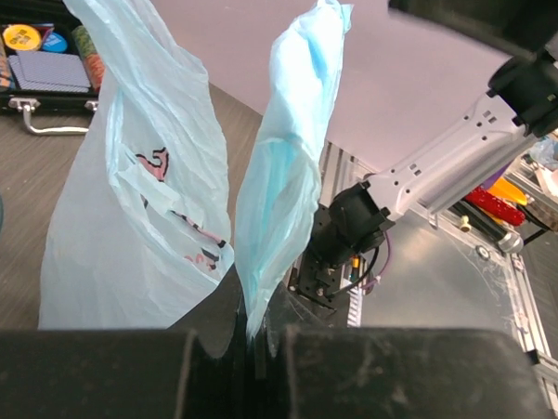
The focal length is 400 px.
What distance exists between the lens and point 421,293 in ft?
2.446

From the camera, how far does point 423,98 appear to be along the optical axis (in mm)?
774

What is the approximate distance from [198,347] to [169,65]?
0.734 feet

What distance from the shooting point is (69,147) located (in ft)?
1.774

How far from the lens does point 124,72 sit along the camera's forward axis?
233mm

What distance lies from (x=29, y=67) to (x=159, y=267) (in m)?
0.500

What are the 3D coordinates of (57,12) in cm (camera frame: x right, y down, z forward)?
(-36.6, -32.4, 64.2)

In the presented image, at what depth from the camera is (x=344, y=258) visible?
2.085 feet

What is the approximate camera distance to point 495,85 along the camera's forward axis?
1.617ft

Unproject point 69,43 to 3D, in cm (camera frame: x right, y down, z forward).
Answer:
(-34.5, -27.3, 64.1)

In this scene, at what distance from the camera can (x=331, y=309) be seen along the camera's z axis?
60.3 centimetres

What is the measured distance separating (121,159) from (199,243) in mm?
70

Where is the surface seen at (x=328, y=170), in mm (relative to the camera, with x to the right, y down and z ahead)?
(99, -79, 825)

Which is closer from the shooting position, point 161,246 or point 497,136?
point 161,246

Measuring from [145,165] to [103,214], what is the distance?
3.9 centimetres

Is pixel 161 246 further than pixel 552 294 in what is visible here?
No

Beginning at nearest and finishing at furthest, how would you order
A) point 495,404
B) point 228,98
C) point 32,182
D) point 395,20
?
point 495,404, point 32,182, point 395,20, point 228,98

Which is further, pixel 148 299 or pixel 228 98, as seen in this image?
pixel 228 98

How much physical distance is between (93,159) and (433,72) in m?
0.661

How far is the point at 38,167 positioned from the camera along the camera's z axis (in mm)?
499

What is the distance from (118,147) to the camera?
24.1 cm

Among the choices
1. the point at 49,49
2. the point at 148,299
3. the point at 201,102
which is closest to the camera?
the point at 148,299

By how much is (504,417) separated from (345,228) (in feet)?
1.812
